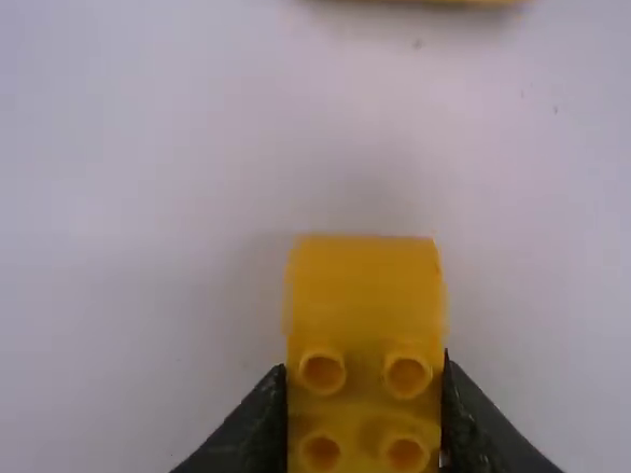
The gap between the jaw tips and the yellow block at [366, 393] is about 0.6 inches.
